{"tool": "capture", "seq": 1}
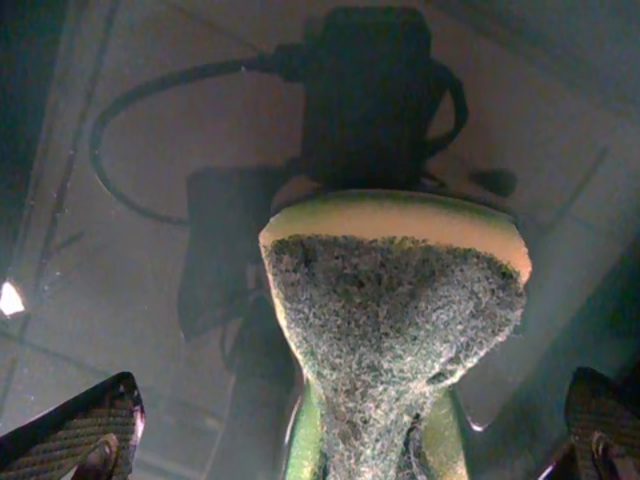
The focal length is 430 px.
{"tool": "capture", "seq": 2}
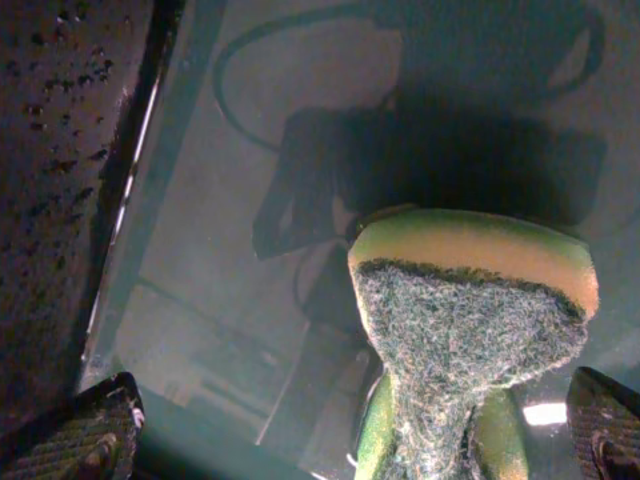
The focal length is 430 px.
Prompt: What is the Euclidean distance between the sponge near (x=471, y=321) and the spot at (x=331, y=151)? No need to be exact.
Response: A straight line from the sponge near (x=471, y=321) to the spot at (x=331, y=151) would be 2 inches long.

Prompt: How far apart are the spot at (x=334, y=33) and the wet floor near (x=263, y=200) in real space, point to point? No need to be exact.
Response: The spot at (x=334, y=33) and the wet floor near (x=263, y=200) are 2 inches apart.

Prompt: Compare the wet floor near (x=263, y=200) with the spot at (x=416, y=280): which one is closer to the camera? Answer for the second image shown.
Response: In the comparison between the wet floor near (x=263, y=200) and the spot at (x=416, y=280), the closer to the camera is the spot at (x=416, y=280).

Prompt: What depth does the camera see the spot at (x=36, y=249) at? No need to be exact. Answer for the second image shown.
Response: Seen from the camera, the spot at (x=36, y=249) lies at a depth of 4 inches.

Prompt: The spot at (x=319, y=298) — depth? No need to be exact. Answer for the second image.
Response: As far as I can tell, the spot at (x=319, y=298) is 5 inches from the camera.

